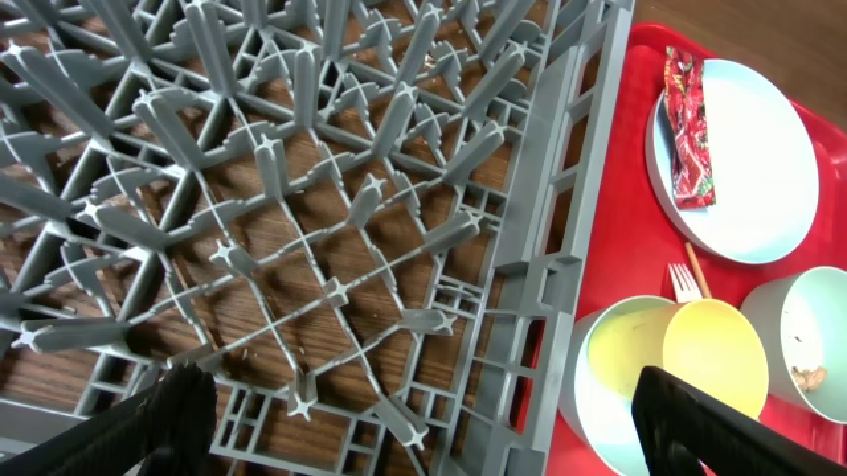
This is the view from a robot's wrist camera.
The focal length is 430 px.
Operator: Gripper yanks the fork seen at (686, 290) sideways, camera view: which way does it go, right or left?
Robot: left
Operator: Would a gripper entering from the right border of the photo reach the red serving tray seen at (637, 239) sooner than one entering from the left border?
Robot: yes
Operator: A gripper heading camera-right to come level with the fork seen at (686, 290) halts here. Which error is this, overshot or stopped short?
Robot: stopped short
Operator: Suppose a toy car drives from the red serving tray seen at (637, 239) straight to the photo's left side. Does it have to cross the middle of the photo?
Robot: yes
